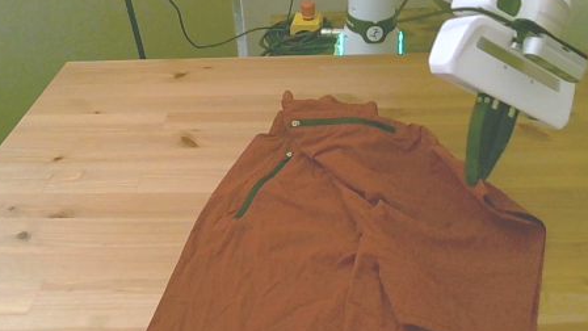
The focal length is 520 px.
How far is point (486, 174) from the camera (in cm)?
58.2
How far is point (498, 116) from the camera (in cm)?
58.5
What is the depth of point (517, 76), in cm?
58.4
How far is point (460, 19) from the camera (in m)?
0.567
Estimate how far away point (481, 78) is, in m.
0.563
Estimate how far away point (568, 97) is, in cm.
61.7
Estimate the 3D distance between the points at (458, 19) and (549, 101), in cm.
15.4
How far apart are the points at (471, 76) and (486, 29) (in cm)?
5.4
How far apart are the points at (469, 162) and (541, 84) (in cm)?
12.4
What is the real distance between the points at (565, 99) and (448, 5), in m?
0.195
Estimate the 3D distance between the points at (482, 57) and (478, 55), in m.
0.006
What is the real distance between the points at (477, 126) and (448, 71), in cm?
8.6
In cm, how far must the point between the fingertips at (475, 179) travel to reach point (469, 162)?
2.1
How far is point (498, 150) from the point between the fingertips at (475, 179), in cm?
4.1
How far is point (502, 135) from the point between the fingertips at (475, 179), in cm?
5.8
